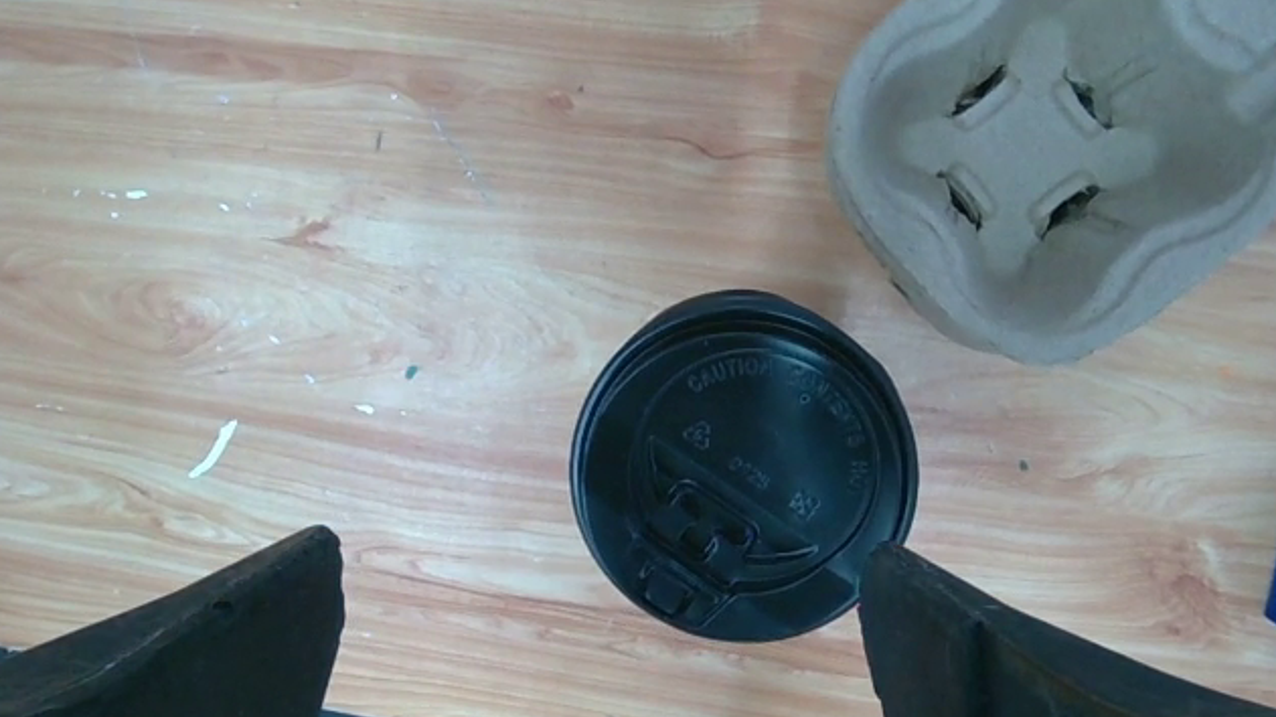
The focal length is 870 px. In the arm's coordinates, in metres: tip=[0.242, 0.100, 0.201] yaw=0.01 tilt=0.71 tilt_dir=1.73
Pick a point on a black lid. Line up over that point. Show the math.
Black lid: pixel (746, 446)
Where the gripper would land: (648, 465)
Gap right in the image ≈ 0.023 m
Gap up in the image ≈ 0.006 m
Image right, in the arm's axes = (cos(yaw), sin(yaw)) = (cos(0.01), sin(0.01)) = (1.000, 0.010)
Image up, in the arm's axes = (-sin(yaw), cos(yaw)) = (-0.010, 1.000)
Move = gap right · image right + gap up · image up = 0.023 · (1.000, 0.010) + 0.006 · (-0.010, 1.000) = (0.023, 0.006) m
Target = tip + move = (0.242, 0.100) + (0.023, 0.006) = (0.265, 0.106) m
Distance to move = √(0.023² + 0.006²) = 0.024 m
Lined up to begin with (within 0.02 m)? 0.024 ≥ 0.02, so no
